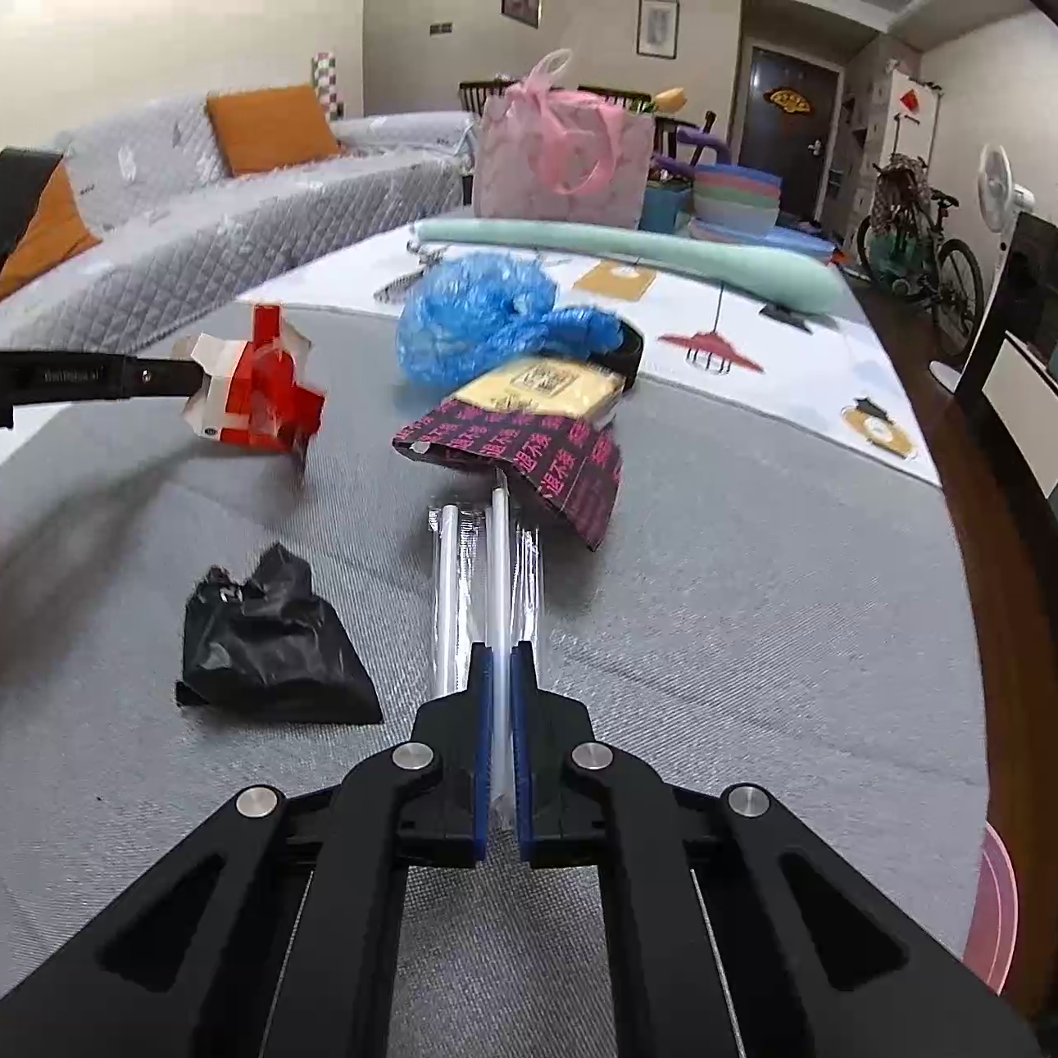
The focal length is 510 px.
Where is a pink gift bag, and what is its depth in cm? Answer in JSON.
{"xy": [562, 161], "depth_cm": 42.7}
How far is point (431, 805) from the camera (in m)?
0.071
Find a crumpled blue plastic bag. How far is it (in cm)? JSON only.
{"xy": [484, 316], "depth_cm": 23.5}
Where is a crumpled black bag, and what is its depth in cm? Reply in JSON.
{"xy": [271, 648], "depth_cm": 13.3}
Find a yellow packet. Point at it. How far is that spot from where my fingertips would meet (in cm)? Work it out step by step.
Where the fingertips would meet: at (503, 677), depth ≈ 12.9 cm
Yellow packet: at (542, 386), depth ≈ 21.8 cm
Forward = object depth - fingertip depth = 21.8 - 12.9 = 8.9 cm
Right of the fingertips ≈ 1.8 cm
Down from the fingertips ≈ -10.4 cm
Total distance = √(forward² + right² + down²) = √(8.9² + 1.8² + (-10.4)²) = 13.8 cm
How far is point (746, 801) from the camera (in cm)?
6.5
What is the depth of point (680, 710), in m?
0.146
